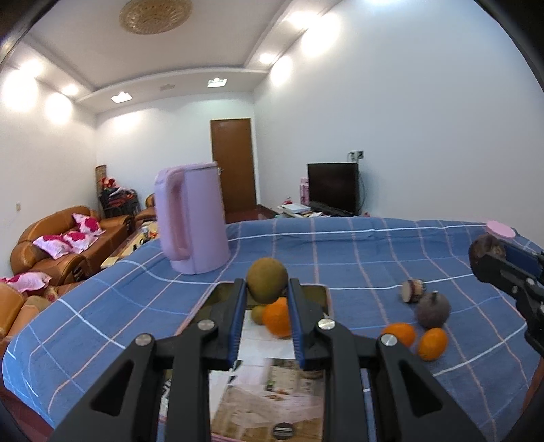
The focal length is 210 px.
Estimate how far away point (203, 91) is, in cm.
345.9
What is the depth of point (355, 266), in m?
0.370
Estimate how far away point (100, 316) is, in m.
0.224
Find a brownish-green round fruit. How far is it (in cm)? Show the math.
Location: (267, 278)
Edges: (254, 299), (278, 260)
Size in pixels = √((278 - 254)² + (299 - 260)²) = 46 px
Real size ≈ 2.7 cm
Distance = focal length × real size / size in pixels = 210 × 2.7 / 46 = 12.3 cm
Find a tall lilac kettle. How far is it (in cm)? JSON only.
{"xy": [187, 192], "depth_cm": 34.8}
